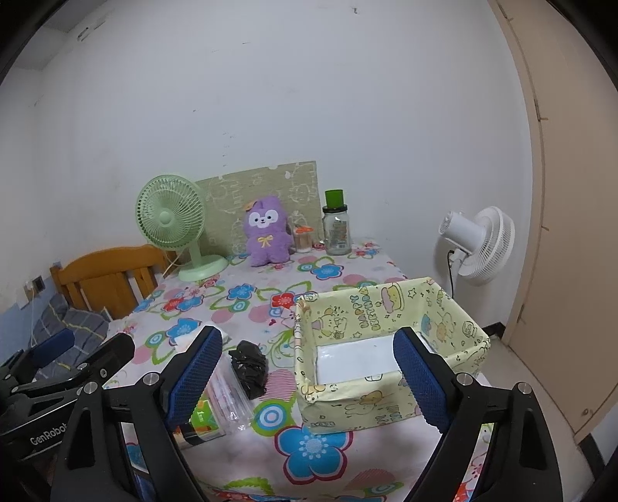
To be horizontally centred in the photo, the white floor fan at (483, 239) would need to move left.
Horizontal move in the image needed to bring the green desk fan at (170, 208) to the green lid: right.
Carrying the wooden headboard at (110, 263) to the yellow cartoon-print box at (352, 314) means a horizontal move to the right in the frame.
